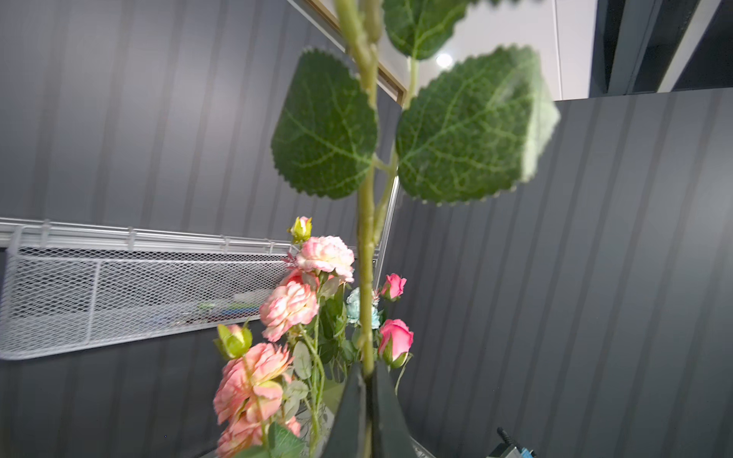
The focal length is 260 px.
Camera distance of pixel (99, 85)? 36.2 cm.
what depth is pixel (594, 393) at 55.6 cm.
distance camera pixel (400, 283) 60.2 cm.
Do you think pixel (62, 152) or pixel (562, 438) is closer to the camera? Pixel (62, 152).
